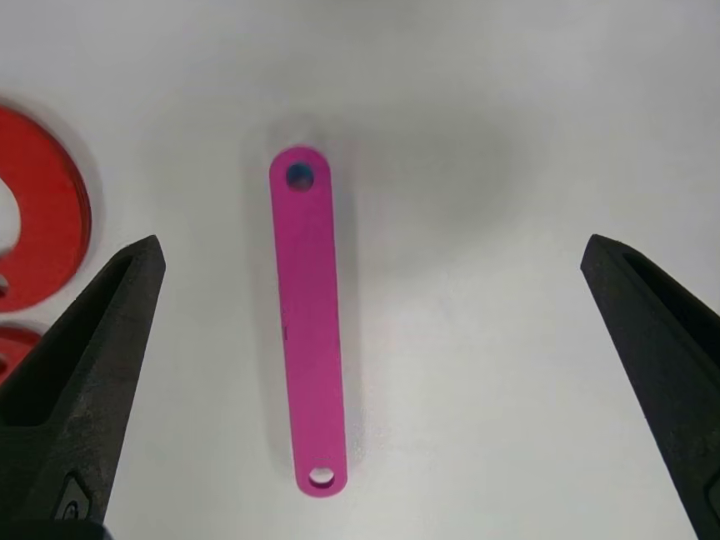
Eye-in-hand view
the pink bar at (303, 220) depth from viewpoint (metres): 0.18
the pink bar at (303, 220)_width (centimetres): 2
